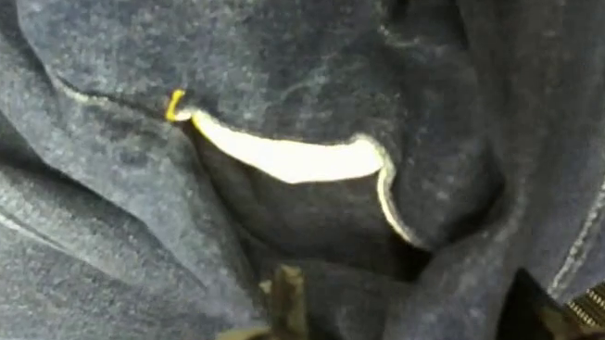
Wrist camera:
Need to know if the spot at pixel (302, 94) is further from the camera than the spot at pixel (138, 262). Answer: No.
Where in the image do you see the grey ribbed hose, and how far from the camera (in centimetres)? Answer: There isn't a grey ribbed hose in this view.
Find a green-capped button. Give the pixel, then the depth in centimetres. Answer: I can't tell, because I don't see any green-capped button.
